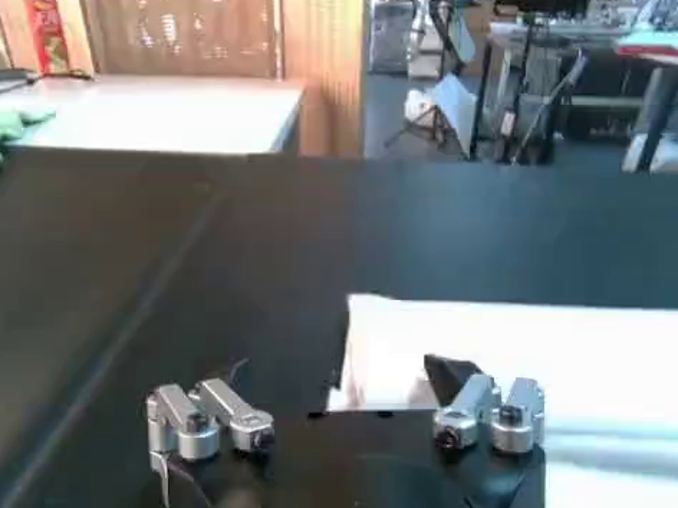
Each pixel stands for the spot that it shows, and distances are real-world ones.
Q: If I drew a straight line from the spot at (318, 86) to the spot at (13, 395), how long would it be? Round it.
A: 100 cm
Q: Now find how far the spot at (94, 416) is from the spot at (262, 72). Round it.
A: 124 cm
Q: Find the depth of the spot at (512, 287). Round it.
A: 35 cm
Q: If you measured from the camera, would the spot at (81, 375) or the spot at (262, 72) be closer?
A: the spot at (81, 375)
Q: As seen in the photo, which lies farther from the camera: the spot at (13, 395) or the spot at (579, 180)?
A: the spot at (579, 180)
